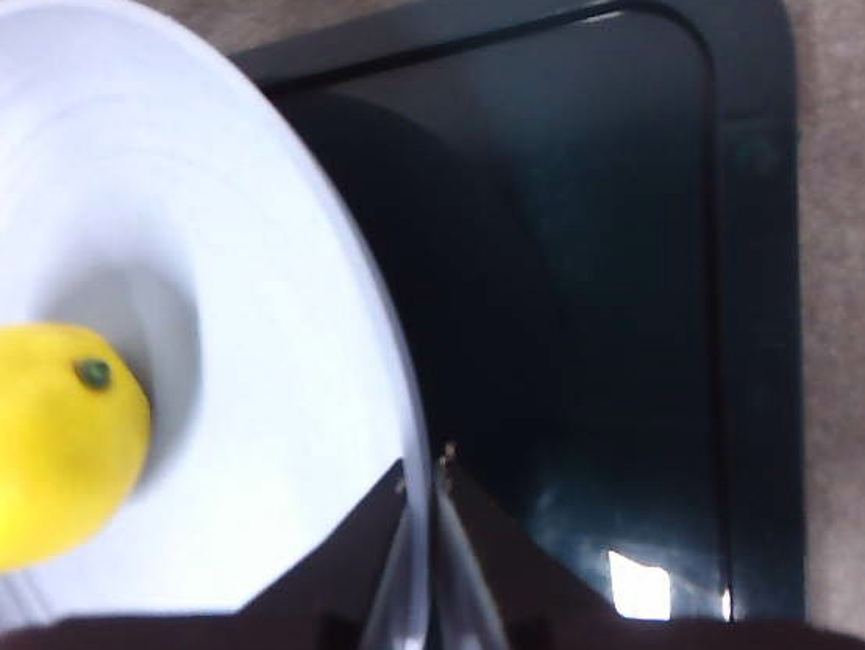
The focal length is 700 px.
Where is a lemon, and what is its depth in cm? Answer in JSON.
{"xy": [32, 413], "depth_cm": 14.9}
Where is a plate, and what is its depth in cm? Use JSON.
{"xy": [111, 183], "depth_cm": 17.4}
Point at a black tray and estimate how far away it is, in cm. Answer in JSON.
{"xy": [556, 149], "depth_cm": 14.0}
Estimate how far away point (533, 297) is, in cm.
14.5
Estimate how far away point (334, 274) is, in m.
0.15
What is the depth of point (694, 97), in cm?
12.8
